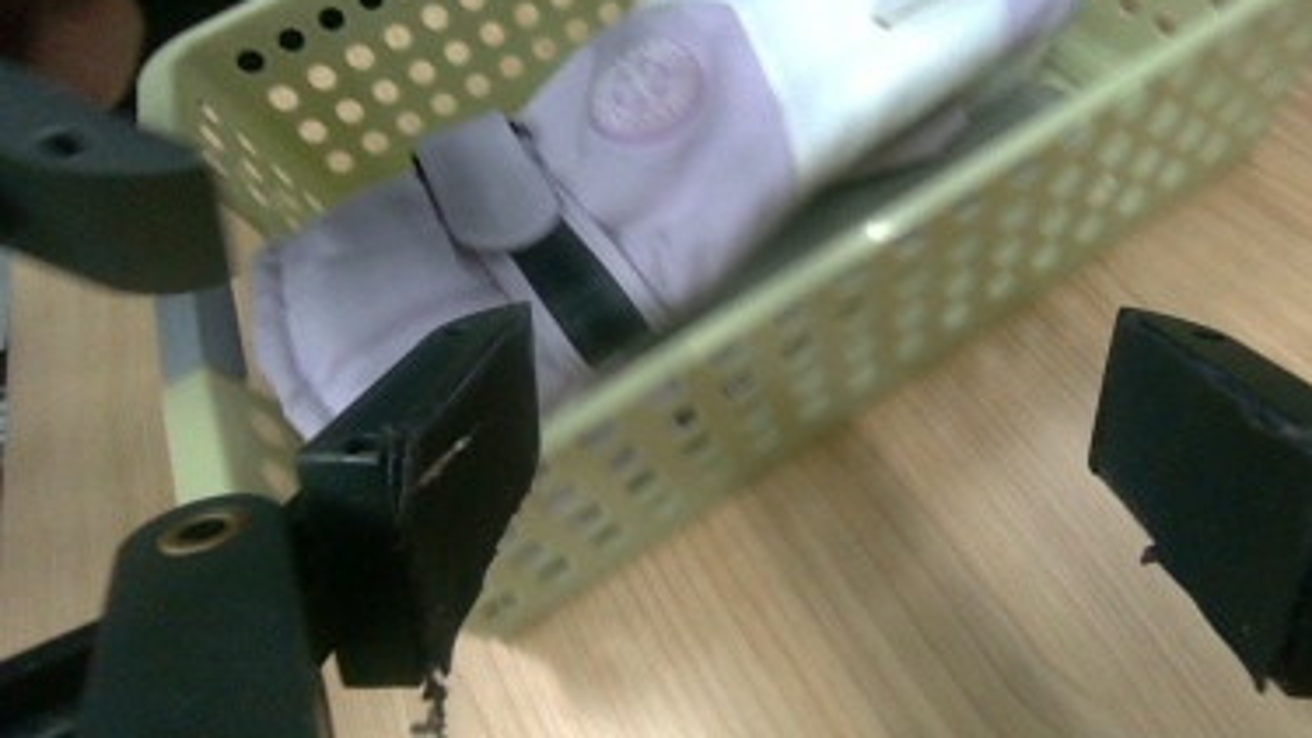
**The glove sits toward which compass direction, west or east, if this photo was taken with the camera level and looking north?
1: west
2: east**
2

**From the camera's view, is it untrue that the round embossed badge is not to the right of the glove?
1: no
2: yes**
1

**If the photo were flipped horizontally, which side would the pale green plastic basket at 411,36 be on, left or right?
1: right
2: left**
1

